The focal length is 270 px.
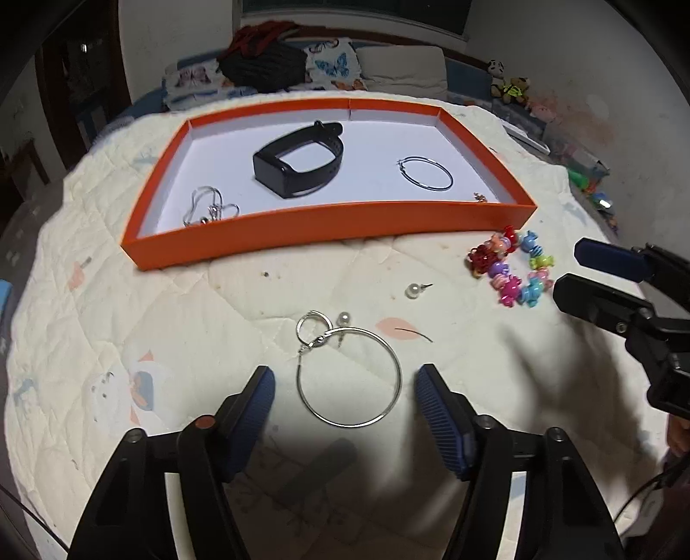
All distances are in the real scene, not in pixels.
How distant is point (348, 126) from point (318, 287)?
0.678 feet

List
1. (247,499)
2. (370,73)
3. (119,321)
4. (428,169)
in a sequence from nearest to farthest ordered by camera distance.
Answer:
(247,499) < (119,321) < (428,169) < (370,73)

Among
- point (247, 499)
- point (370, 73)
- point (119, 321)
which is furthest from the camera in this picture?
point (370, 73)

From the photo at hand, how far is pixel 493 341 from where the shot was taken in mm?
137

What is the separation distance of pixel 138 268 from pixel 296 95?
330 millimetres

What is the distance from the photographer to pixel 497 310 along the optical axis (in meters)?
0.148

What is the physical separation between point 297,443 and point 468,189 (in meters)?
0.233

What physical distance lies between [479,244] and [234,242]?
167mm

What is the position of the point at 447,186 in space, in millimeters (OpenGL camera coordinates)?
(88, 97, -204)

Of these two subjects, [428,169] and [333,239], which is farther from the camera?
[428,169]

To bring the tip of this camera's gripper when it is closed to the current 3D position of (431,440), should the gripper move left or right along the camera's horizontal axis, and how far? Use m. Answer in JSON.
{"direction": "right", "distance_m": 0.041}

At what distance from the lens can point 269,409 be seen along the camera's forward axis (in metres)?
0.110

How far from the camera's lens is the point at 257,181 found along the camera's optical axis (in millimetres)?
191

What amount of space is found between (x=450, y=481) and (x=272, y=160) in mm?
225

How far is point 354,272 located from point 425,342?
0.057 meters

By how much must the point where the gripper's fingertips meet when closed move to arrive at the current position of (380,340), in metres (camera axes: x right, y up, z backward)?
(0.018, 0.013, -0.005)

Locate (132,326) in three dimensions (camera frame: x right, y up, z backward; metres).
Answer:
(-0.133, -0.018, -0.126)

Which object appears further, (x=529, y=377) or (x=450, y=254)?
(x=450, y=254)

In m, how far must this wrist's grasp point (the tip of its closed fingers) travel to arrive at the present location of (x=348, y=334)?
0.017

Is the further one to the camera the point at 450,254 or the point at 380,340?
the point at 450,254

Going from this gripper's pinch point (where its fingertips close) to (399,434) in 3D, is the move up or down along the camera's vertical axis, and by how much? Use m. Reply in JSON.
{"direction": "down", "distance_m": 0.029}

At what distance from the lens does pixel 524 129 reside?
1.150 metres

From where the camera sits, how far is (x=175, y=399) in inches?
4.28

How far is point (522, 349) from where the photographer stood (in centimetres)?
13.5

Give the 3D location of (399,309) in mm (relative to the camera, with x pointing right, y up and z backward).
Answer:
(30, -6, -145)

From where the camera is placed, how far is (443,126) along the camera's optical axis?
0.255m

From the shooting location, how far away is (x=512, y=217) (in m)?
0.171
